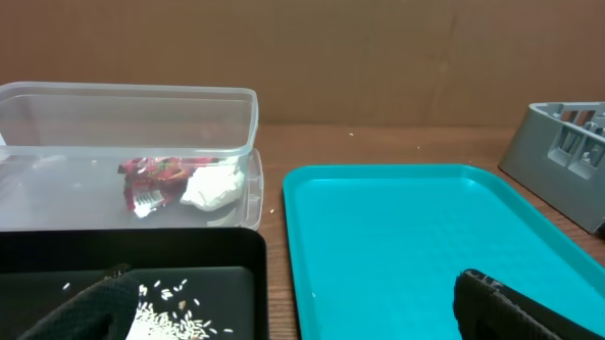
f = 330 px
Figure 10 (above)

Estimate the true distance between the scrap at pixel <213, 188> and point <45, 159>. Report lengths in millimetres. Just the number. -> 150
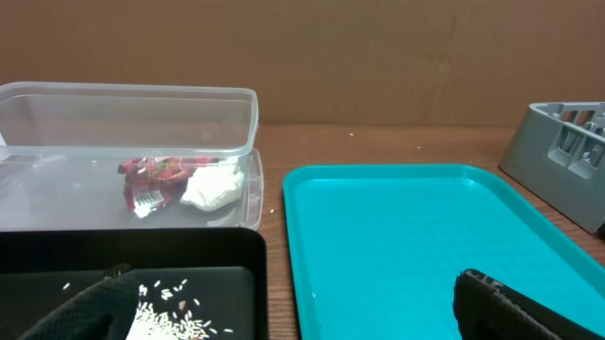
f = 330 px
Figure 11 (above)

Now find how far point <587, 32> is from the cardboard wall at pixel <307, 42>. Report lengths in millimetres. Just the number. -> 506
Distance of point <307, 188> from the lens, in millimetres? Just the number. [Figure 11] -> 428
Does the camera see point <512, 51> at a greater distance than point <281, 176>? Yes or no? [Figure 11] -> yes
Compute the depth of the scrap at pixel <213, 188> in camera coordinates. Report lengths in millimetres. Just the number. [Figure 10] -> 349
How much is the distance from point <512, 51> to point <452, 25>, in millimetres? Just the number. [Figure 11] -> 134
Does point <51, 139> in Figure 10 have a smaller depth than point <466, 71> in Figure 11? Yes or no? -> yes
